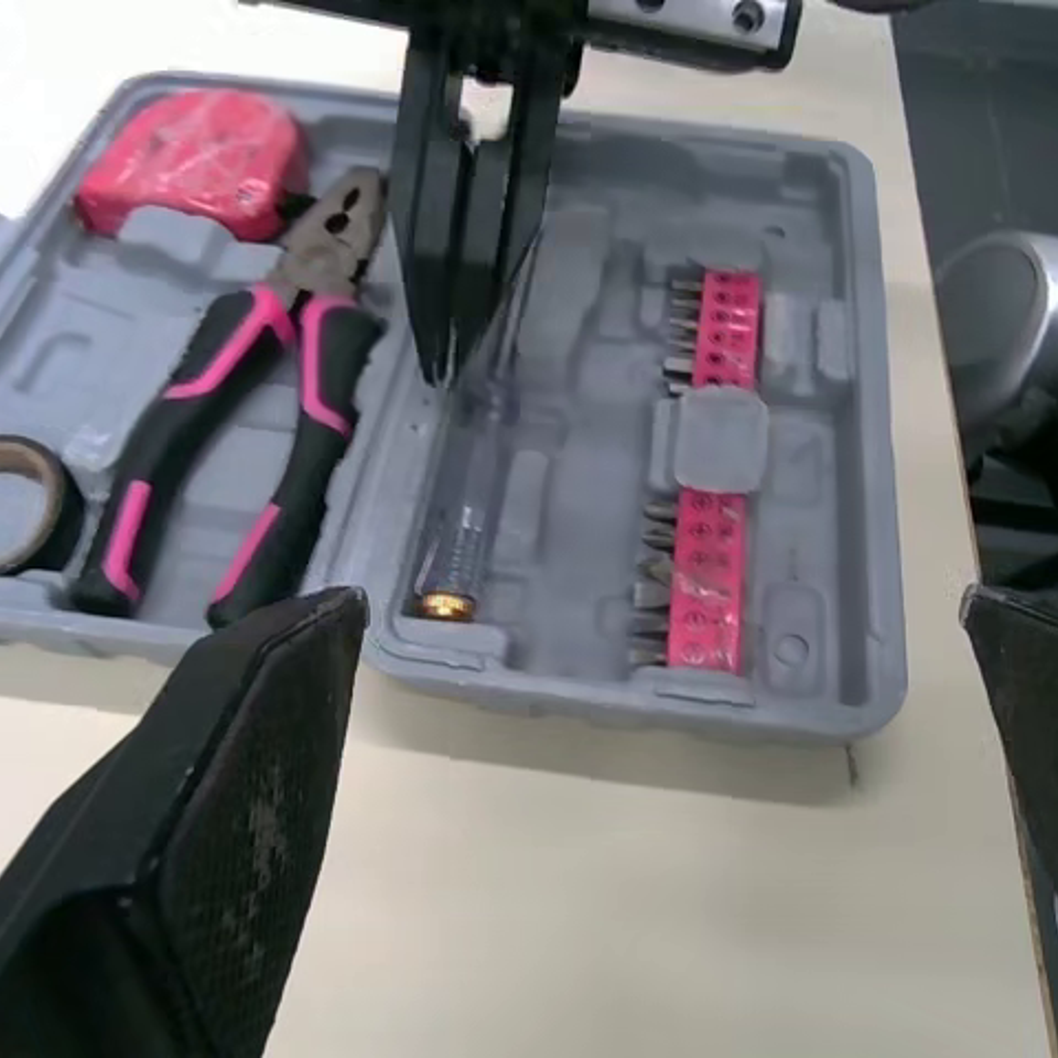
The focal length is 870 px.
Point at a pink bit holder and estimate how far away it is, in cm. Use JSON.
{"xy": [708, 578], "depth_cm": 19.2}
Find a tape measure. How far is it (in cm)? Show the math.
Position in the image: (195, 168)
Endpoints: (97, 158), (306, 168)
Size in the image = √((306 - 97)² + (168 - 158)²) = 209 px
Actual size ≈ 6.0 cm
Distance = focal length × actual size / size in the image = 870 × 6.0 / 209 = 25.0 cm
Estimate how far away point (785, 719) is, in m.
0.171
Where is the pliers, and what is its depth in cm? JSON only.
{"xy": [314, 446], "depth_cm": 20.8}
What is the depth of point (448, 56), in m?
0.178
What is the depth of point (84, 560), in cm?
19.9
